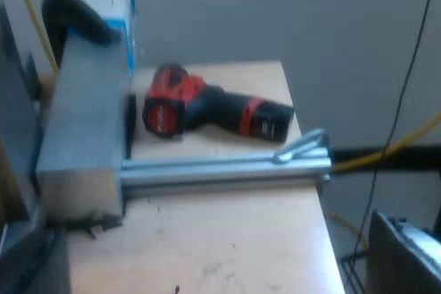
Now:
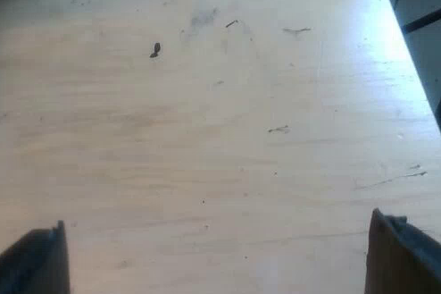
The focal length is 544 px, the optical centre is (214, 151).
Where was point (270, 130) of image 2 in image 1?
out of view
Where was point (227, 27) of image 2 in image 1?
[227, 278]
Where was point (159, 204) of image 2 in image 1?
out of view
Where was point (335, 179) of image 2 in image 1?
out of view
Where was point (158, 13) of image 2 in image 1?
[179, 262]
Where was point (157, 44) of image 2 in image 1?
[177, 286]
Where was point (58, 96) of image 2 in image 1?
out of view
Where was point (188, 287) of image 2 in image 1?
out of view
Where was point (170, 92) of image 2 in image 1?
out of view
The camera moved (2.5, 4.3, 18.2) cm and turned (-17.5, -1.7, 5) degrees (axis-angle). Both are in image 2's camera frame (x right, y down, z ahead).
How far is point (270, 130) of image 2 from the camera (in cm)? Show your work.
Match in image 1: out of view, so can't triangulate
Depth by eye ≈ 33.6 cm
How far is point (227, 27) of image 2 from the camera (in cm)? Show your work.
Match in image 1: (227, 278)
Lens distortion: small
Without the rotation = (227, 278) rotated by (17.5, 1.7, -5) degrees = (246, 108)
Shift in y = 108 − 27 = 81 px
Pixels from centre = 108 − 151 = -43 px
Depth = (focal length × move down − pixels from centre × move ahead) / shift = (544 × 4.3 − (-43) × 18.2) / 81 = (2339.2 − (-782.6)) / 81 = 3121.8 / 81 = 38.5 cm
